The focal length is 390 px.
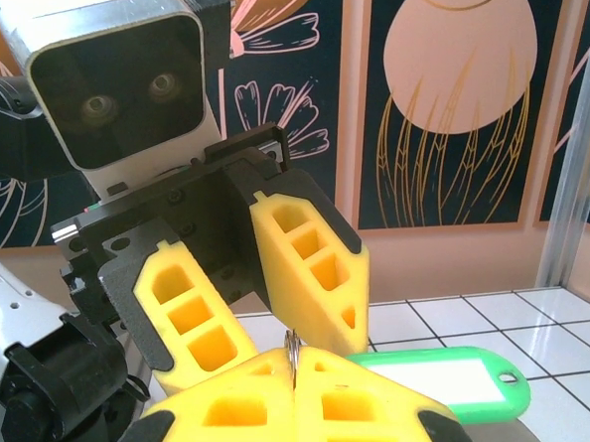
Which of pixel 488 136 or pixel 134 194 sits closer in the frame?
pixel 134 194

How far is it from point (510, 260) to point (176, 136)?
30.39 inches

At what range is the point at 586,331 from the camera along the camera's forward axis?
23.01 inches

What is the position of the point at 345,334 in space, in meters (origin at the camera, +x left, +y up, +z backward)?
(-0.014, -0.032, -0.111)

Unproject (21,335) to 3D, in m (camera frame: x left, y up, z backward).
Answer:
(0.213, -0.089, -0.296)

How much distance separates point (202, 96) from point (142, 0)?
0.036 m

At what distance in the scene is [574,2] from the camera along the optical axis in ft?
2.031

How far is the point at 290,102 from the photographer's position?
0.596 m

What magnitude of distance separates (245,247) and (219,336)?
0.055m

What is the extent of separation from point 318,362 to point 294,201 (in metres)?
0.066

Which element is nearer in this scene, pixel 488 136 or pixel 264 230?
pixel 264 230

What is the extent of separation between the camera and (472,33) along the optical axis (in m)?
0.612

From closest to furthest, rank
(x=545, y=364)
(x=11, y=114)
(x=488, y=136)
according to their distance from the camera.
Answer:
1. (x=11, y=114)
2. (x=545, y=364)
3. (x=488, y=136)

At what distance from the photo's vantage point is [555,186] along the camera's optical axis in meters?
0.720

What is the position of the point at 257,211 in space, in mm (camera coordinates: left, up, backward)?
(13, 3, -133)

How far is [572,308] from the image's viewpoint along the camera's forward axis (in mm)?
647

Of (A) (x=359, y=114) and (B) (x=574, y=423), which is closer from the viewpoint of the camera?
(B) (x=574, y=423)

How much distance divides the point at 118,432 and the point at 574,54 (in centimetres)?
84.0

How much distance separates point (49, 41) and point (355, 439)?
9.9 centimetres

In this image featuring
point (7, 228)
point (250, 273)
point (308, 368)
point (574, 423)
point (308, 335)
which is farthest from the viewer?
point (7, 228)

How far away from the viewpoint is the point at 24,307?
0.312m

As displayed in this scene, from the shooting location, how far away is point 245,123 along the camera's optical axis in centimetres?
59.5

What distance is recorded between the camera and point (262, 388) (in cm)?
7.1
